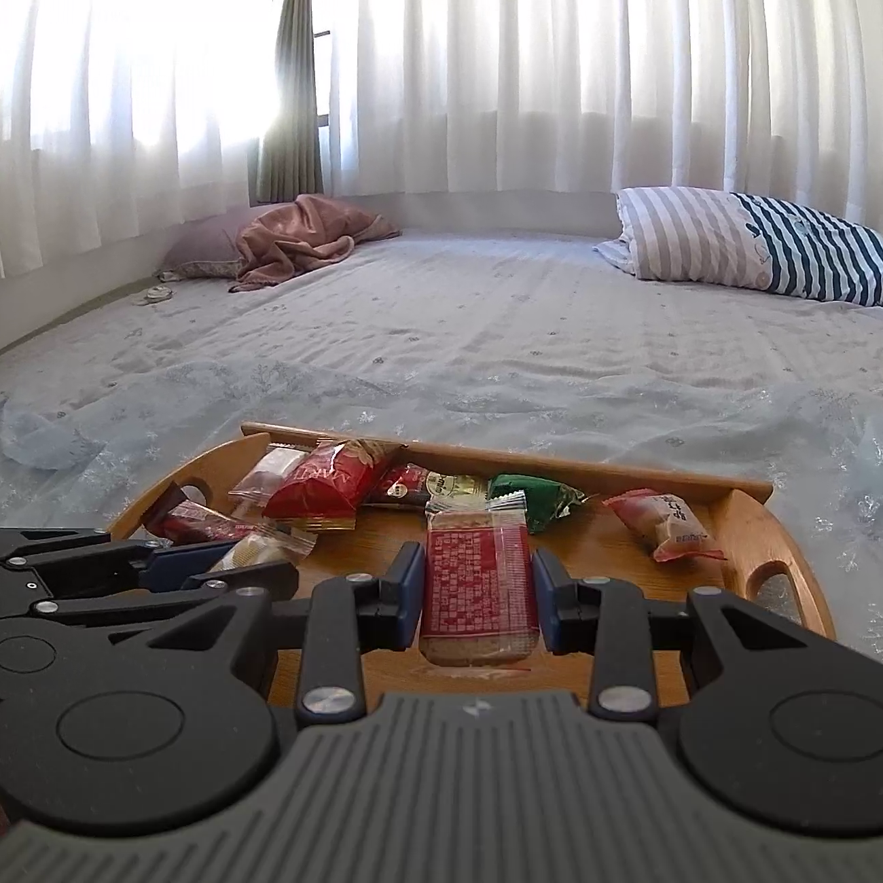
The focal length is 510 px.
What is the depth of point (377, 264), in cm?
104.7
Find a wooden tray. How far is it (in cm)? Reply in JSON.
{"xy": [744, 524], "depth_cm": 25.7}
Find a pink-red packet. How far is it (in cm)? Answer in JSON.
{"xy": [669, 527], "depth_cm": 24.5}
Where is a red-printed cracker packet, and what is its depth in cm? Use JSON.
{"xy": [475, 585], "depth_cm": 13.0}
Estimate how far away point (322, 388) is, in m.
0.429
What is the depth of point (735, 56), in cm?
102.5
